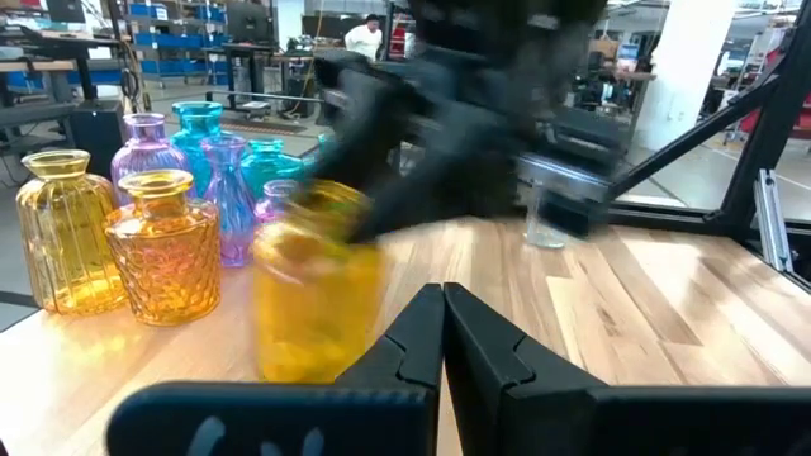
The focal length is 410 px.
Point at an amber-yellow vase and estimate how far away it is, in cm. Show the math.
Position in the image: (161, 232)
Opposite edges: (158, 170), (166, 324)
Apparent size = sqrt((166 - 158)**2 + (324 - 170)**2) = 154 px
Actual size ~ 11.2 cm
Depth = focal length * actual size / apparent size = 410 * 11.2 / 154 = 29.8 cm
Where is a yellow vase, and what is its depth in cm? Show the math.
Position in the image: (66, 204)
Opposite edges: (58, 151), (79, 313)
Apparent size = sqrt((79 - 58)**2 + (313 - 151)**2) = 163 px
Actual size ~ 11.6 cm
Depth = focal length * actual size / apparent size = 410 * 11.6 / 163 = 29.2 cm
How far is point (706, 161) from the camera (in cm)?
388.5
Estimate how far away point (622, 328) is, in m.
0.404
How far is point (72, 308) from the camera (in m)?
0.292
